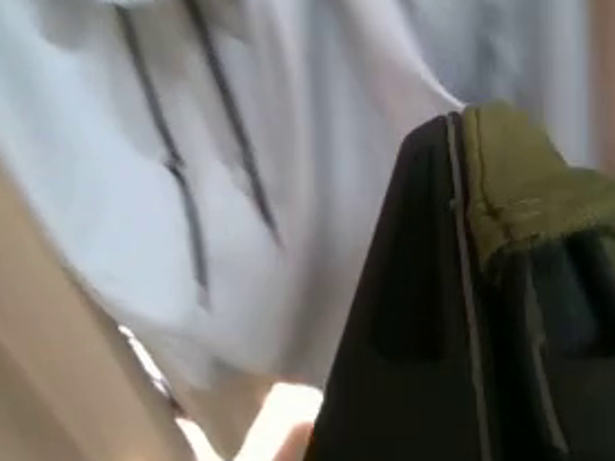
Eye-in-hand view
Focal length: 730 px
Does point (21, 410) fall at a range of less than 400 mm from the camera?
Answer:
no
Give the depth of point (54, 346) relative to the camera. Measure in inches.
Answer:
32.0 in
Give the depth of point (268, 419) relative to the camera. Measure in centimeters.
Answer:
109.4 cm
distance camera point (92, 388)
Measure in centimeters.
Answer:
86.8 cm
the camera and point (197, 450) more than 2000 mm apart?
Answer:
no
